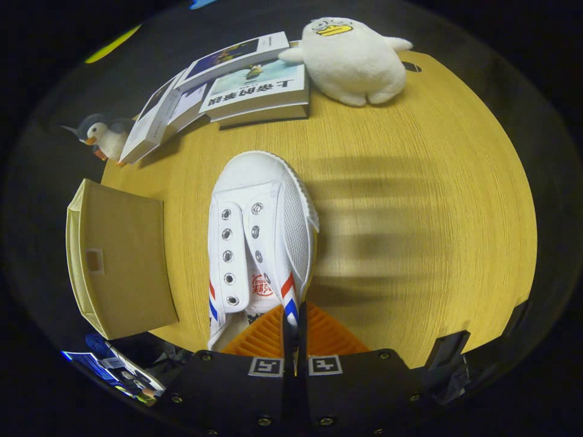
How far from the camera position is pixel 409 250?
22.0 centimetres

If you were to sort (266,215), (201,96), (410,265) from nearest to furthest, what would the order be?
(266,215) → (410,265) → (201,96)

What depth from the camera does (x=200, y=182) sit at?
0.320 metres

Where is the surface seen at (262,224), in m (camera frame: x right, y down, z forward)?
(-0.019, 0.004, 0.127)

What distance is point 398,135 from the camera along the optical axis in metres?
0.242

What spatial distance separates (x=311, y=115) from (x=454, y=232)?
294 millimetres

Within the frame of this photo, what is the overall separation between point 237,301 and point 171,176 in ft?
1.136

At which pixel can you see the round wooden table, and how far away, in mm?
(435, 243), 211 mm

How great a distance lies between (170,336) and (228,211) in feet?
1.327

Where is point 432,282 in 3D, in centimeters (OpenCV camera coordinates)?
(18.8, 9.6, 20.3)

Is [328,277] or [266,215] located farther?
[328,277]

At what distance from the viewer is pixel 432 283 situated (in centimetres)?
20.3

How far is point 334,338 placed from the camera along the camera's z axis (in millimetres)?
86

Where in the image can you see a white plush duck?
(353, 60)

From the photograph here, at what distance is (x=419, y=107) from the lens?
0.774 feet

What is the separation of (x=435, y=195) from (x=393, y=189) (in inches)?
2.55

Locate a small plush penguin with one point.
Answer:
[104, 136]

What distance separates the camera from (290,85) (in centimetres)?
21.7

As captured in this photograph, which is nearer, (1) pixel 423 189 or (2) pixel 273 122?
(1) pixel 423 189

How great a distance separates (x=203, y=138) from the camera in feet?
1.112

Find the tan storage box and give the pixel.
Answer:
(122, 261)
